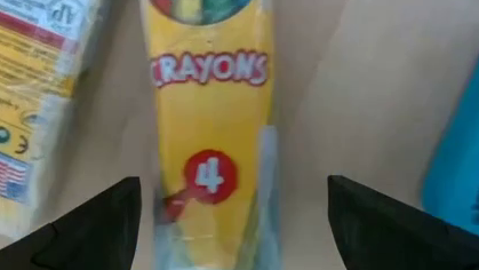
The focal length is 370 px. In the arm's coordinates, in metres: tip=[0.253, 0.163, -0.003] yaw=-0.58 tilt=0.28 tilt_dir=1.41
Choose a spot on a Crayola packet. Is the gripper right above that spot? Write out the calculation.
Crayola packet: at (208, 109)
Going straight down, the gripper lands at: (231, 188)
Error right in the image ≈ -0.004 m
Error up in the image ≈ 0.025 m
Image right, in the arm's axes = (cos(yaw), sin(yaw)) = (cos(-0.58), sin(-0.58)) = (0.836, -0.548)
Image up, in the arm's axes = (-sin(yaw), cos(yaw)) = (0.548, 0.836)
Move = error right × image right + error up × image up = -0.004 × (0.836, -0.548) + 0.025 × (0.548, 0.836) = (0.010, 0.023) m
Target = tip + move = (0.253, 0.163) + (0.010, 0.023) = (0.263, 0.186) m
Distance to move = √(0.010² + 0.023²) = 0.025 m
Lined up (within 0.02 m)? 0.025 ≥ 0.02, so no
